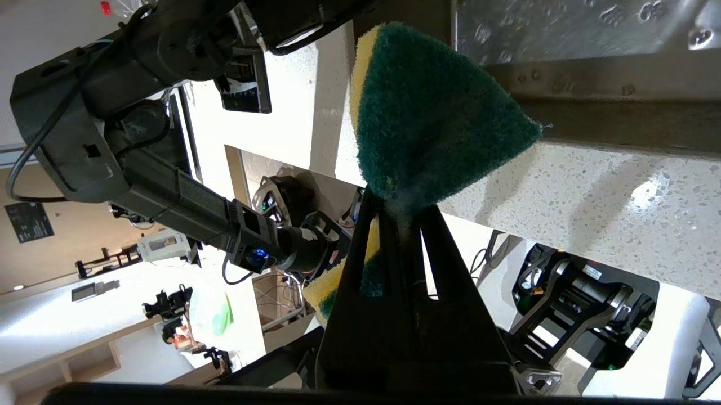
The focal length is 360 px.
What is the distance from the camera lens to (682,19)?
380 millimetres

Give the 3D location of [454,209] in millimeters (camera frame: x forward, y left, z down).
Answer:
(430, -109, 7)

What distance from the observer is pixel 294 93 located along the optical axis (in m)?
0.674

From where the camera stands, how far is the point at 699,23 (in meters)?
0.371

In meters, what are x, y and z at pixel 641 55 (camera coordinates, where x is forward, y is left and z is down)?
(0.413, -0.322, -0.171)

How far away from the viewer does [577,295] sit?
3.266 ft

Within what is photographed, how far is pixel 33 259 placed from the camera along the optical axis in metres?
2.913

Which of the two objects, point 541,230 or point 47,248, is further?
point 47,248

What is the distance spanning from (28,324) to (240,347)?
2.425 meters

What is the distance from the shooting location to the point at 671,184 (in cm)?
25.8

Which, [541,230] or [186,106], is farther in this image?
[186,106]

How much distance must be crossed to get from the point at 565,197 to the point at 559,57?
264 mm

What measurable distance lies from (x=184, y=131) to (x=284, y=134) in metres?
0.789

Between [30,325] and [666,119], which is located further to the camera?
[30,325]

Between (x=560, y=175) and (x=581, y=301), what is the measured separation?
831 mm

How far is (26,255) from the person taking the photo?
2.877 metres

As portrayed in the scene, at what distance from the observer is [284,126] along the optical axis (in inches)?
29.21
